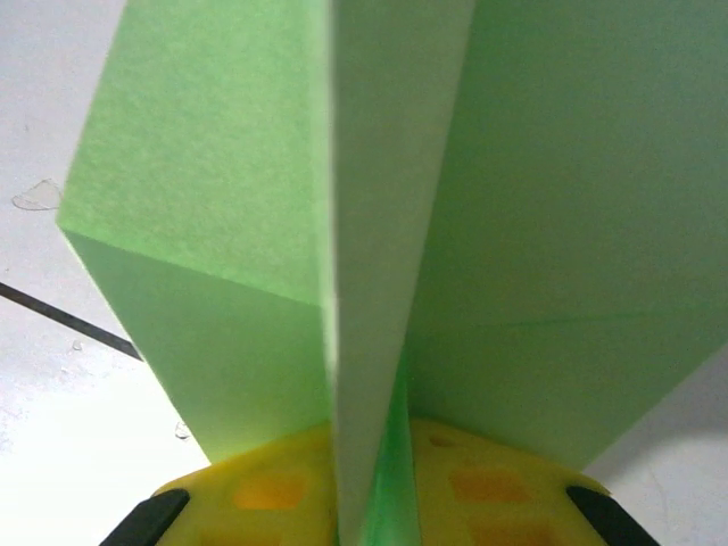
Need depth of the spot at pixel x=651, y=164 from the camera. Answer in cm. 7.0 centimeters
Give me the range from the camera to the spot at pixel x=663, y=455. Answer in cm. 8.3 centimeters
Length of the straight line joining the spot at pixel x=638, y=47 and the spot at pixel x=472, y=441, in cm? 6.7 centimeters
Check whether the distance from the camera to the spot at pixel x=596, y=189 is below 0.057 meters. no
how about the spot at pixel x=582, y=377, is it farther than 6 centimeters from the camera yes
